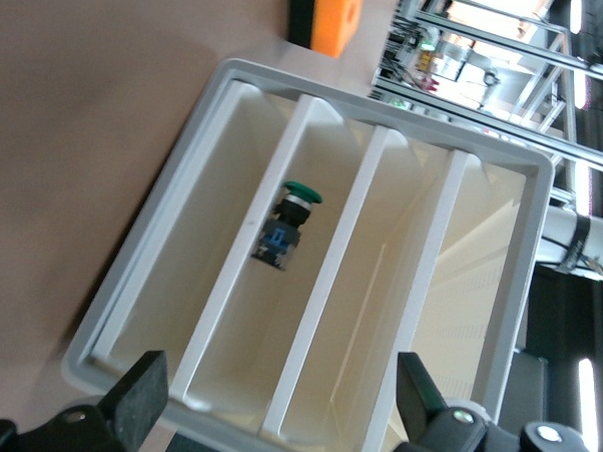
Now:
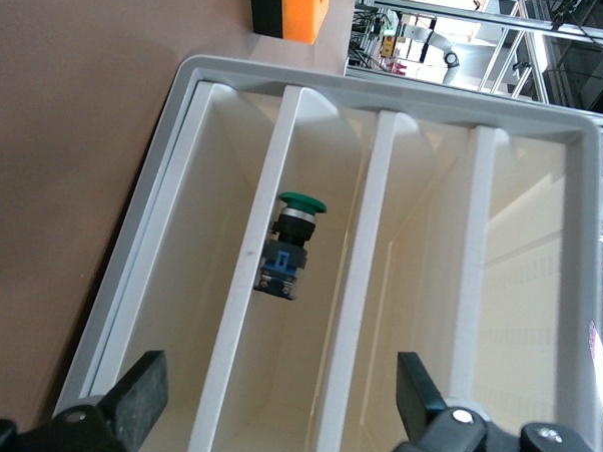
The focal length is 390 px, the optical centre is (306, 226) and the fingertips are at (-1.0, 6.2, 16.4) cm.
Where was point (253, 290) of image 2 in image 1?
[250, 256]
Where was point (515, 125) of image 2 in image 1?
[485, 153]
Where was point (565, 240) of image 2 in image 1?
[508, 255]
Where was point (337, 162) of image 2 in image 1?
[338, 163]
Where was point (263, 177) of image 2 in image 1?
[271, 165]
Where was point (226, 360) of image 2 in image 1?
[218, 308]
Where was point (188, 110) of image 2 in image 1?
[220, 102]
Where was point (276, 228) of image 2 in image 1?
[278, 209]
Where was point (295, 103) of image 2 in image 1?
[307, 109]
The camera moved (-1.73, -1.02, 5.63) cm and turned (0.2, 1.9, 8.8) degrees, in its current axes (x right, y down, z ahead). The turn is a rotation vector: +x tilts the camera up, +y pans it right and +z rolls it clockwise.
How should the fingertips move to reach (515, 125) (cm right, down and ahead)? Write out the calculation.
Same point in image 1: (485, 153)
Lens distortion: small
With the camera's turn undone = (485, 153) rotated by (-0.2, -1.9, -8.8) degrees = (457, 130)
Disparity in x = 457 − 515 = -58 px
Pixels from centre = 457 − 306 = 151 px
Depth = (focal length × move right − pixels from centre × move ahead) / disparity = (390 × (-1.73) − 151 × 5.63) / (-58) = (-674.7 − 850.13) / (-58) = -1524.83 / (-58) = 26.3 cm
Right of the camera ≈ 14.3 cm
Down from the camera ≈ -6.9 cm
Offset = (right, down, depth) − fingertips = (14.3, -6.9, 26.3) − (-1.0, 6.2, 16.4) = (15.3, -13.1, 9.9) cm
Between the fingers? no
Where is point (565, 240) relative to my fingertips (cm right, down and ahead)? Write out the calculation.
Same point in image 1: (508, 255)
Lens distortion: small
With the camera's turn undone = (508, 255) rotated by (-0.2, -1.9, -8.8) degrees = (494, 226)
Disparity in x = 494 − 565 = -71 px
Pixels from centre = 494 − 306 = 188 px
Depth = (focal length × move right − pixels from centre × move ahead) / disparity = (390 × (-1.73) − 188 × 5.63) / (-71) = (-674.7 − 1058.44) / (-71) = -1733.14 / (-71) = 24.4 cm
Right of the camera ≈ 16.4 cm
Down from the camera ≈ 0.8 cm
Offset = (right, down, depth) − fingertips = (16.4, 0.8, 24.4) − (-1.0, 6.2, 16.4) = (17.4, -5.4, 8.0) cm
Between the fingers? no
